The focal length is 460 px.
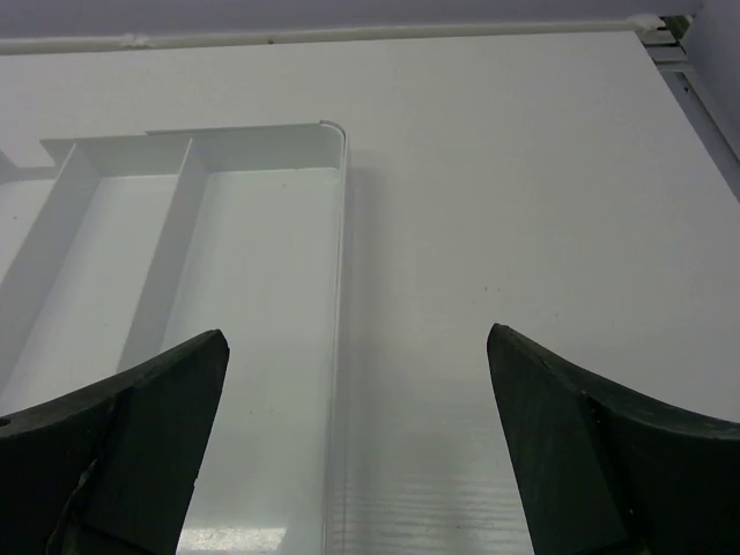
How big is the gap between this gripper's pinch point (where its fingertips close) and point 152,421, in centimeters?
6.7

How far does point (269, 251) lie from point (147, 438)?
19.1 centimetres

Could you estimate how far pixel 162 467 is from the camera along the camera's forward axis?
4.11 inches

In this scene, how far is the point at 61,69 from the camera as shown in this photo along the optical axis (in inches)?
16.22

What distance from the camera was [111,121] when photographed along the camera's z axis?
0.36 m

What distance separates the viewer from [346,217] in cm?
29.6

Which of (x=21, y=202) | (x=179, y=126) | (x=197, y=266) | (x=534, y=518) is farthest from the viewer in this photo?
(x=179, y=126)

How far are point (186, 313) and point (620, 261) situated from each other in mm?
254

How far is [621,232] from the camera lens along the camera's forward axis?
0.925 feet

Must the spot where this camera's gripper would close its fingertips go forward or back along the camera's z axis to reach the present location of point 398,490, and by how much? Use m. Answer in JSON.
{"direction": "forward", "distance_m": 0.055}

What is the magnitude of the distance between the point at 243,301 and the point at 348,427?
0.09m

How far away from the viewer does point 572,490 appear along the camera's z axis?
0.290 feet

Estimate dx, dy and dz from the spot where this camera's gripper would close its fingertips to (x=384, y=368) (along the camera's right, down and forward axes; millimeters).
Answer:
(11, 26, 88)

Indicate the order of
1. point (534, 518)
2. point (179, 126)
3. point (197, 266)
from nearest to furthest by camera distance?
point (534, 518) < point (197, 266) < point (179, 126)

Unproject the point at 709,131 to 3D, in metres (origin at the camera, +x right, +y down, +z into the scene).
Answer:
(0.257, -0.114, 0.345)

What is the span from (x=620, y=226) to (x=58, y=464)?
304mm

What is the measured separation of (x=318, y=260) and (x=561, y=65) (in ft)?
0.93

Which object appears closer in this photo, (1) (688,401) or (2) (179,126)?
(1) (688,401)

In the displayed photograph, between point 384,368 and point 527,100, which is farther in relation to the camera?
point 527,100

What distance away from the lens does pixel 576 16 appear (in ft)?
1.40

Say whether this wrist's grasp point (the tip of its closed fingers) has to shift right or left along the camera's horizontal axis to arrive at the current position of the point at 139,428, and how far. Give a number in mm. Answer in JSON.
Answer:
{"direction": "left", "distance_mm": 43}

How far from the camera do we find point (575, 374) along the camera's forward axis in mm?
101

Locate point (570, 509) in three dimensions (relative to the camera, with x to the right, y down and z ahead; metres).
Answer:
(0.039, 0.045, 0.089)

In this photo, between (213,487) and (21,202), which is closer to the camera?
(213,487)

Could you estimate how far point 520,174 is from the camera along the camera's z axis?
1.030 ft

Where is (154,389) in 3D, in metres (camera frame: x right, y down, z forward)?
(-0.048, 0.024, 0.101)

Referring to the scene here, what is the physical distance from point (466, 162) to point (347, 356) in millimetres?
168
